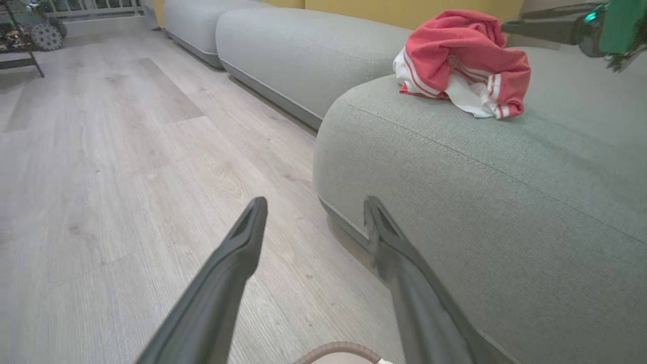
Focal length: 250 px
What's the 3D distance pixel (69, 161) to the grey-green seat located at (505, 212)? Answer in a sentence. The segment joining pixel (69, 161) and the grey-green seat located at (505, 212) has a length of 1179mm.
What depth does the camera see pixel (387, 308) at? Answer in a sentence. Relative to the camera, pixel (387, 308) sits at a depth of 489mm.
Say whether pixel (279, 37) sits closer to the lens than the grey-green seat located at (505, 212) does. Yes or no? no
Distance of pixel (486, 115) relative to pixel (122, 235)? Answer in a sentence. The estimated distance from pixel (486, 115) to pixel (122, 235) is 791mm.
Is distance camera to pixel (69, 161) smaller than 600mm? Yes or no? no
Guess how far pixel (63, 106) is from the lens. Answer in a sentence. In camera coordinates, pixel (63, 106) has a depth of 1108mm.
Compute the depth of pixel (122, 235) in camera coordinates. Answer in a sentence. The camera is separated from pixel (122, 235) by 581mm.
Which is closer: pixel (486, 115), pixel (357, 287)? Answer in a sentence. Comparing pixel (486, 115) with pixel (357, 287), the nearer to the camera is pixel (486, 115).
